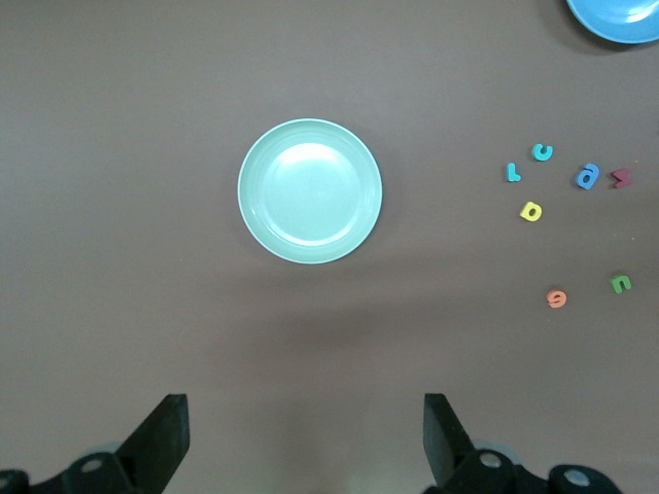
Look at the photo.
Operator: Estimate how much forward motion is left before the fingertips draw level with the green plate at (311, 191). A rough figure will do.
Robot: 41 centimeters.
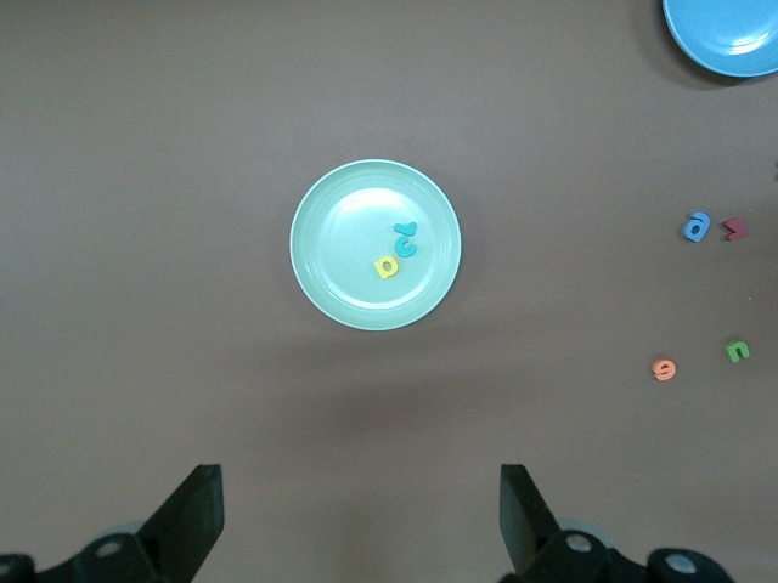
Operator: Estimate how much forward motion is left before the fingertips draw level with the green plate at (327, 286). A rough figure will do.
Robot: 41 centimeters.
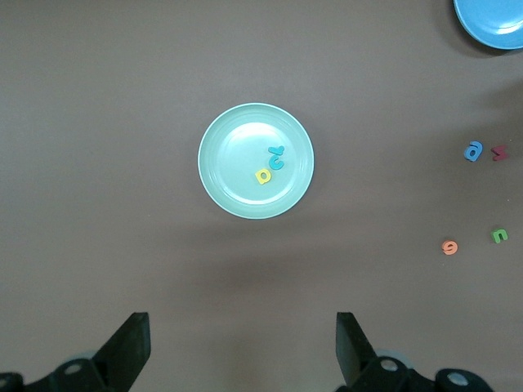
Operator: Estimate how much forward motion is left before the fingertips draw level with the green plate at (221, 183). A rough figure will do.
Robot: 40 centimeters.
